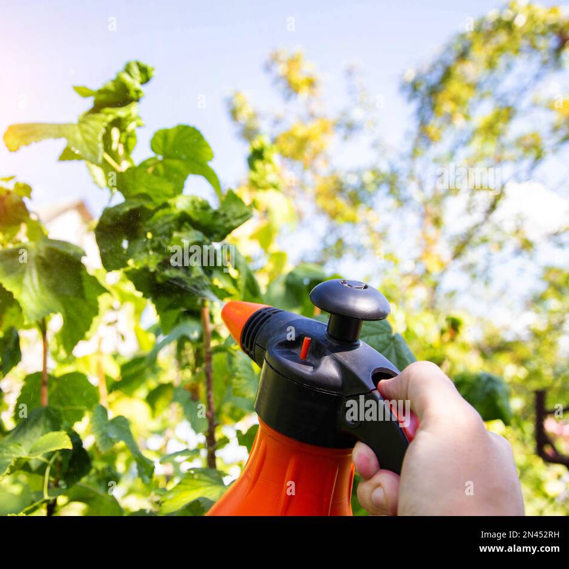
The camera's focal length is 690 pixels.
- How far back from the lens is the green leaf at (50, 284)? Reply in plain English.
- In camera coordinates, the green leaf at (50, 284) has a depth of 56.6 centimeters.
- Tell me how far into the scene the black plastic handle sits, measured from the camera. Reply in plain English.
- The z-distance from the camera to the black plastic handle is 35.0 centimeters.
- i need the depth for the orange spray bottle
Reply in plain English.
- The depth of the orange spray bottle is 37.1 centimeters.
- Could you estimate how far the point at (242, 377) is from the camera? Reply in plain English.
- Measured from the camera, the point at (242, 377) is 57.3 centimeters away.
